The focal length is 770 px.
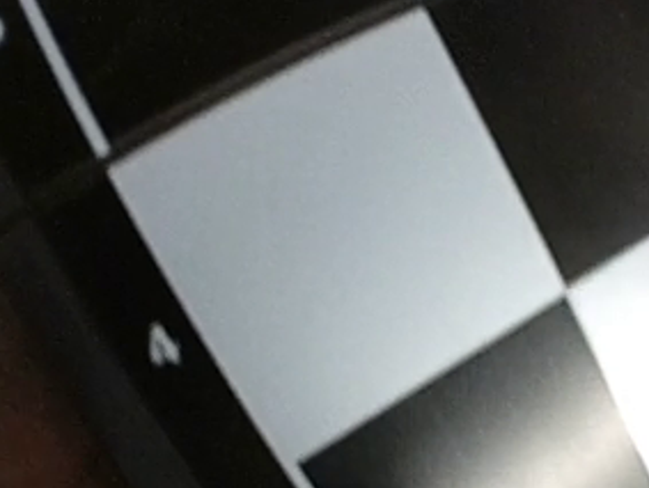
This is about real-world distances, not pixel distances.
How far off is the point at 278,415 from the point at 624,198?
1.86 inches

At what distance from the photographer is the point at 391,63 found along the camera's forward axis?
83 mm

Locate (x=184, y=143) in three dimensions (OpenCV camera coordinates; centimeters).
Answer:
(-1.5, -1.1, 7.9)

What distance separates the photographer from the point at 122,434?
7.8 cm

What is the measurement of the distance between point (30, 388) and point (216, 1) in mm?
45

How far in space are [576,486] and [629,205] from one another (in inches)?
1.36

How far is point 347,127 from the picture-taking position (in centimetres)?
8.2

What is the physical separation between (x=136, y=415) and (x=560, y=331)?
48 millimetres

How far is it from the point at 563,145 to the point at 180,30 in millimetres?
44

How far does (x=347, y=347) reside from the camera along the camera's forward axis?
0.265ft

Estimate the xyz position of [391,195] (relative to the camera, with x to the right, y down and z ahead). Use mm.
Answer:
(7, -5, 82)

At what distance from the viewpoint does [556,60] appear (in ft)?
0.281

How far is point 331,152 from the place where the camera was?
0.081 m

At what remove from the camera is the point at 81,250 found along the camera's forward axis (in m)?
0.078

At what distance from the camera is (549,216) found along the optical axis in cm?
8.5

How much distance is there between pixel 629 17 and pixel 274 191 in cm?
4.8

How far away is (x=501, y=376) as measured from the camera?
0.274ft

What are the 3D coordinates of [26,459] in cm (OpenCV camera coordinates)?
(-3.4, 2.2, 7.9)
